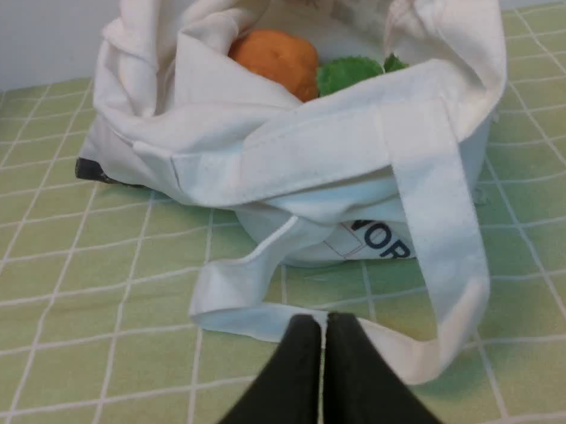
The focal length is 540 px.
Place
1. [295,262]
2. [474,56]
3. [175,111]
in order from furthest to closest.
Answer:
1. [295,262]
2. [175,111]
3. [474,56]

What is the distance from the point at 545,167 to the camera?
14.04 inches

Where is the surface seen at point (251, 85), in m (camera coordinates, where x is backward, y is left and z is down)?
(-0.239, 0.014, -0.056)

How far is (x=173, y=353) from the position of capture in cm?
29.0

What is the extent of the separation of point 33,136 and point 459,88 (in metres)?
0.409

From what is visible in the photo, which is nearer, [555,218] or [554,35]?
[555,218]

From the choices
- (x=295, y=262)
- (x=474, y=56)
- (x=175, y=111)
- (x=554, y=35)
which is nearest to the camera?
(x=474, y=56)

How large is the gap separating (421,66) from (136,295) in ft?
0.706

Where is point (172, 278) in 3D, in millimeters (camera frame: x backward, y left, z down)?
(-333, 67, 41)

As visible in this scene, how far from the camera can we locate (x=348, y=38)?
0.359m

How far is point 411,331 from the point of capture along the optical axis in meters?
0.277

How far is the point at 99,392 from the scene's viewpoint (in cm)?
27.9

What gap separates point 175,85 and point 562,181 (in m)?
0.249

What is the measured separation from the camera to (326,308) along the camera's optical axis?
29.6 centimetres

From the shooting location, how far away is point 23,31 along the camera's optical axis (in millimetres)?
537

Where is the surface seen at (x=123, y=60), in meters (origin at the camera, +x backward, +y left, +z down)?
(-0.270, 0.077, -0.074)

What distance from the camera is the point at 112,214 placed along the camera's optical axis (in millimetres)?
391

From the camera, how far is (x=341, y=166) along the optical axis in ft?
0.674

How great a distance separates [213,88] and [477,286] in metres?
0.143

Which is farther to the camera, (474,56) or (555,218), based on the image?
(555,218)

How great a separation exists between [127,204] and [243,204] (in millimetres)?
182

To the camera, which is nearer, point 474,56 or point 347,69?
point 474,56

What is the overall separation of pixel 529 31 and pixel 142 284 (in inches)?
16.79
